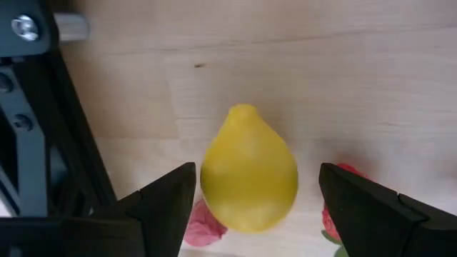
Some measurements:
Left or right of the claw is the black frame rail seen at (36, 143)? left
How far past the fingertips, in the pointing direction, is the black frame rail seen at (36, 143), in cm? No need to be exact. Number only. 1
